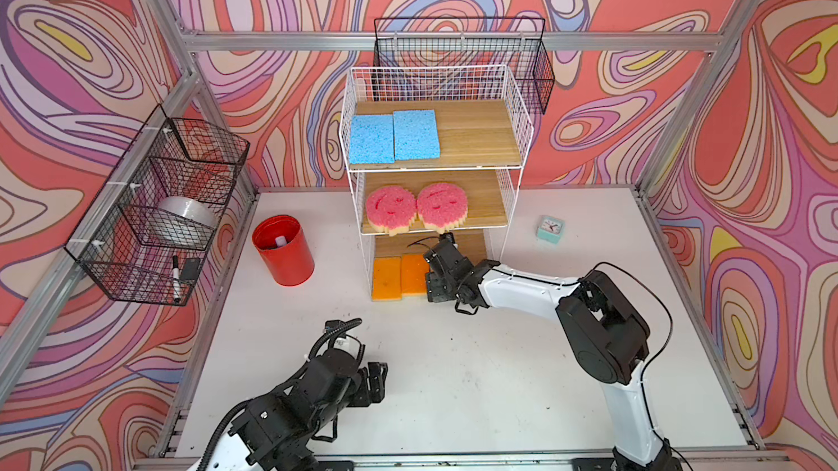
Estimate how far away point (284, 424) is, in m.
0.542
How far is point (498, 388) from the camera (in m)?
0.867
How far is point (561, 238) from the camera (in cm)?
111.3
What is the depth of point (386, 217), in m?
0.791
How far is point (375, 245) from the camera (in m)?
1.072
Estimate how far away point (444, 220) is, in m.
0.786
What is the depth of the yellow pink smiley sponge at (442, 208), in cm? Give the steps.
Real size ≈ 10.0 cm
Opposite edges: (417, 208), (468, 208)
Size in pixels = 468 - 417 = 51 px
Focal length ≈ 410 px
Depth = focal length · real size / size in pixels = 410 · 10.0 / 51 = 80.4 cm
